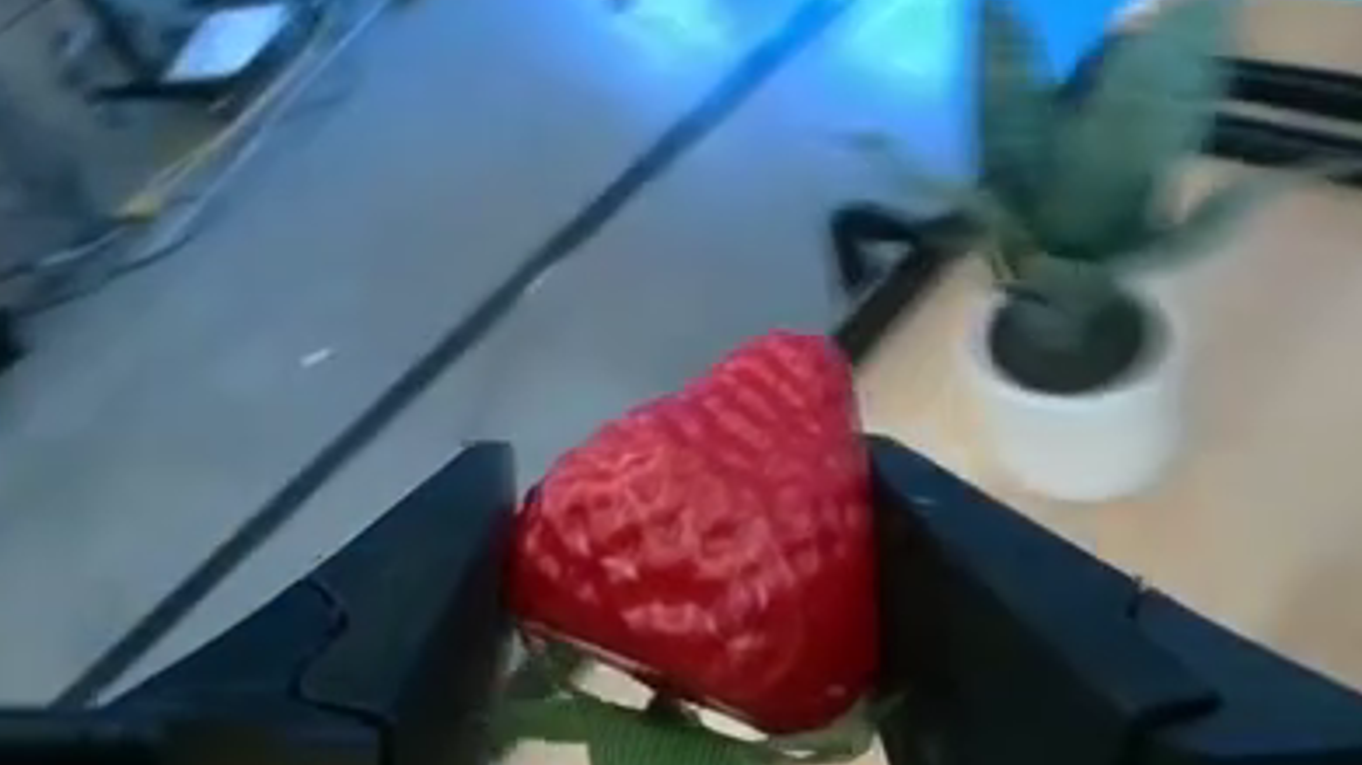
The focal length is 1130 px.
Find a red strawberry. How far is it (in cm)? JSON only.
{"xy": [696, 571], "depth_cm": 8.7}
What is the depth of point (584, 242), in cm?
225.2
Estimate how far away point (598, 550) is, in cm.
8.9
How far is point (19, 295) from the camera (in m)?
2.842
